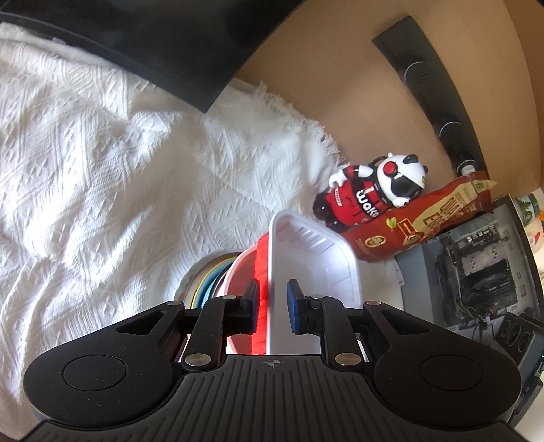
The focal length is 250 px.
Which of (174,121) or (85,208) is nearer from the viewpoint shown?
(85,208)

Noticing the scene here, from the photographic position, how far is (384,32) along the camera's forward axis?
286 mm

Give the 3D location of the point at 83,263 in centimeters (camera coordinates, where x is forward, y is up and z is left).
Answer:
(20.2, -4.1, 19.4)

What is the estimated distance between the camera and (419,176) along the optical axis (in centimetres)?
38.2

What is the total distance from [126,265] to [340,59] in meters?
0.428

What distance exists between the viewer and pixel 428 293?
55.0 cm

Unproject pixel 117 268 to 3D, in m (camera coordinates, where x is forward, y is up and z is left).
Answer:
(0.227, -0.047, 0.164)

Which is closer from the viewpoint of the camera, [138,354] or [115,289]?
[138,354]

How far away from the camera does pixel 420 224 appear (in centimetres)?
44.5

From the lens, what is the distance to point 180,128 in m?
0.302

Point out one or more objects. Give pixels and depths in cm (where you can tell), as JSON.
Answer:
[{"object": "white tray", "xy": [316, 258]}, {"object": "white cloth", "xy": [102, 170], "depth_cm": 22.0}]

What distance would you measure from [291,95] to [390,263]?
514mm

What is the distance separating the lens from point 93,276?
20.7 centimetres

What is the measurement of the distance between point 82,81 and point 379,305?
1.188 feet

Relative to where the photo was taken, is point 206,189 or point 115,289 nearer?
point 115,289

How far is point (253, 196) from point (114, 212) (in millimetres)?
233

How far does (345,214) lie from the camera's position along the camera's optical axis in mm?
479

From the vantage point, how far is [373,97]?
396mm
